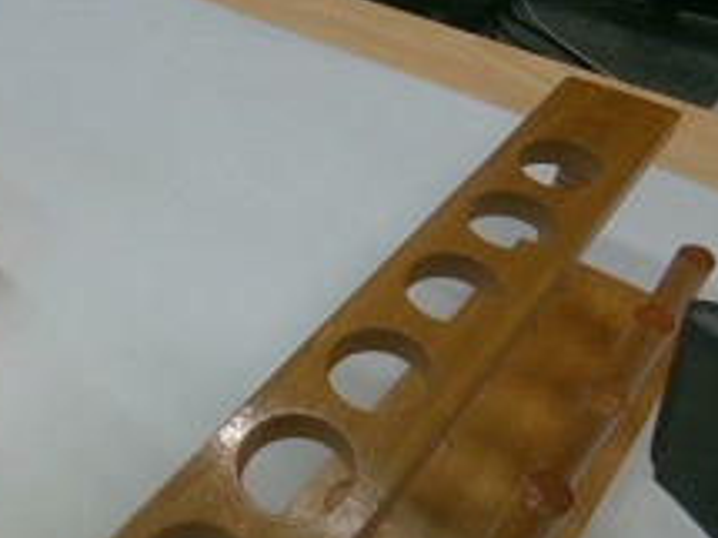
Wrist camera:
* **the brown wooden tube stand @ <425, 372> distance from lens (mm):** 159
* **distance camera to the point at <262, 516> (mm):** 131
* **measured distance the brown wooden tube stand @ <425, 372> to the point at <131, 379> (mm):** 134
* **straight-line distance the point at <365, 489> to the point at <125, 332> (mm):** 158
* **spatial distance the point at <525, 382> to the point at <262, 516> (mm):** 137
